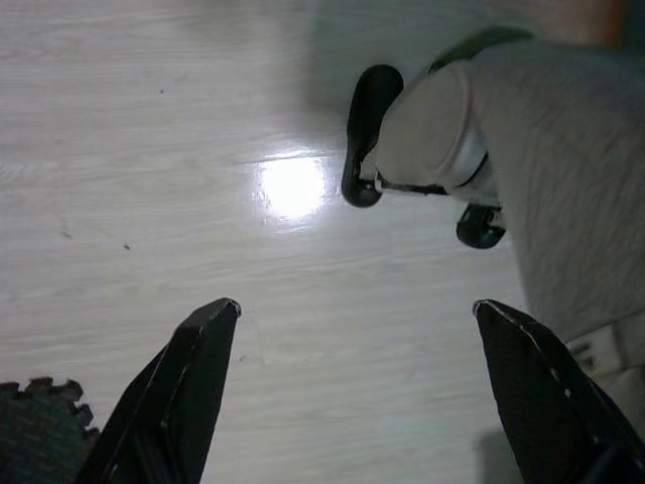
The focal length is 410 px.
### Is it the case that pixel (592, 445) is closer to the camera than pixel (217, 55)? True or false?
true

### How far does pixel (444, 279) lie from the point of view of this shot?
26.7 inches

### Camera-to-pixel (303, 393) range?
29.3 inches

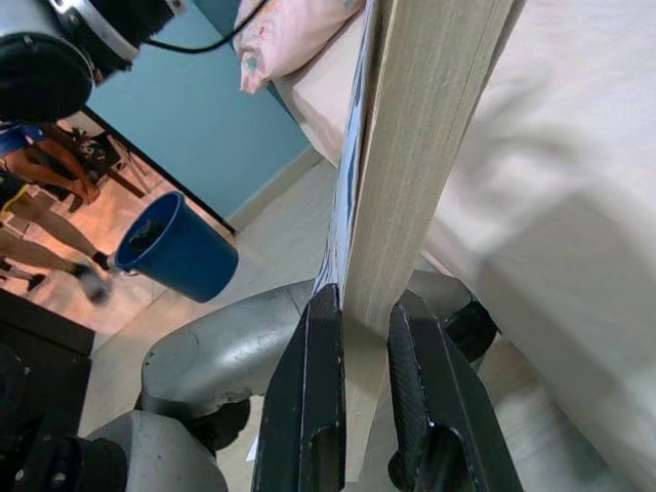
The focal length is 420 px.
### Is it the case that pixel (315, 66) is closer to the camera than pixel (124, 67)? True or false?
false

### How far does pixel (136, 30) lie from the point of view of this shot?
11.1 inches

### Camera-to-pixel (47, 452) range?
10.0 inches

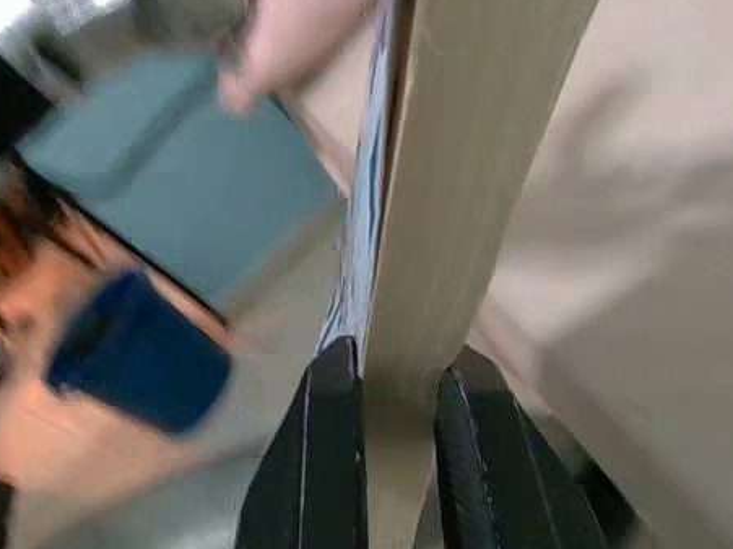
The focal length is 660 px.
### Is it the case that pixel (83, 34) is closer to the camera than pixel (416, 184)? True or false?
false

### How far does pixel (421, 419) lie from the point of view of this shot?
3.8 inches

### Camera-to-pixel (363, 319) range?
3.6 inches

